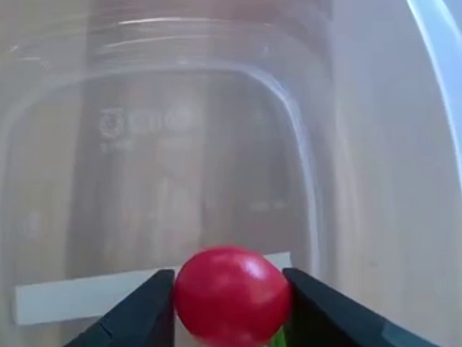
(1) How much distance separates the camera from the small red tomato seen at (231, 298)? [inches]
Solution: about 3.5 in
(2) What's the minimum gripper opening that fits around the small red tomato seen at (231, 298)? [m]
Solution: about 0.025 m
